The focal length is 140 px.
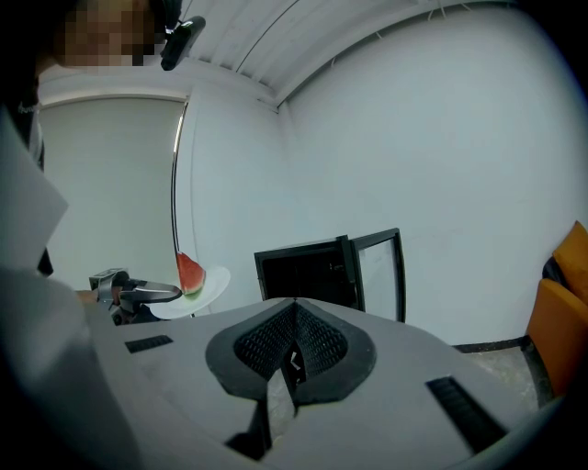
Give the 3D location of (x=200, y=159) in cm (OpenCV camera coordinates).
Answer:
(-66.3, -50.7, 79.7)

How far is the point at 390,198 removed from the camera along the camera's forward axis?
813mm

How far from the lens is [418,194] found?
681mm

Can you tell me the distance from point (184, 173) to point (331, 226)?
1146mm

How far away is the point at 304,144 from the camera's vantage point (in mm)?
1224

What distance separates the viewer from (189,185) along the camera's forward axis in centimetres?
73.5

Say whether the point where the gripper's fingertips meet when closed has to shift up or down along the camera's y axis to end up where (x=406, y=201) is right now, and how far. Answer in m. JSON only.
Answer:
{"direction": "up", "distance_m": 0.247}

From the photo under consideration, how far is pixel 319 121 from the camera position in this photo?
3.573 ft

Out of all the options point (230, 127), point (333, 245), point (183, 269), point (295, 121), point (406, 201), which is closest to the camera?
point (183, 269)

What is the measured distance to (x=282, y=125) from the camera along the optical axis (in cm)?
137.8

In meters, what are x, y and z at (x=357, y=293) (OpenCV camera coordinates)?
(0.192, 0.190, 0.385)

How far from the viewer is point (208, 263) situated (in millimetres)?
752

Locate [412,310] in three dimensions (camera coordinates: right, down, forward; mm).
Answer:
(828, 563, 732)

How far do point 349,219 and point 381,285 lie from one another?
0.603 m

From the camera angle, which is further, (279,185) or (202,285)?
(279,185)

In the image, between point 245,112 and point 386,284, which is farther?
point 245,112

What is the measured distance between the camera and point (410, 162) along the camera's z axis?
0.682m

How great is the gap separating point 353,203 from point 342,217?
0.139 meters

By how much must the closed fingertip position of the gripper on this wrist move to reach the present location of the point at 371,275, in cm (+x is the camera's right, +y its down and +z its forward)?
(28.9, 11.1, 35.7)

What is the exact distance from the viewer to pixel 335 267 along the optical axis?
0.503 m

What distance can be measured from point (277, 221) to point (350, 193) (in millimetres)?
631

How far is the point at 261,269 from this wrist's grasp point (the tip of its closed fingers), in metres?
0.482

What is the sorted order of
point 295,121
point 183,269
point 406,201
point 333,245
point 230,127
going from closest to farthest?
point 183,269, point 333,245, point 406,201, point 230,127, point 295,121

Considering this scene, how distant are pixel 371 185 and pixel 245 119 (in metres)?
1.295

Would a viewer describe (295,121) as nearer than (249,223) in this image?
No

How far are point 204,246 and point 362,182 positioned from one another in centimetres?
115.4

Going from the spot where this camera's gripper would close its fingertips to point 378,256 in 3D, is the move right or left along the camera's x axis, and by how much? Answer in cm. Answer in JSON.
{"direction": "right", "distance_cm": 34.0}
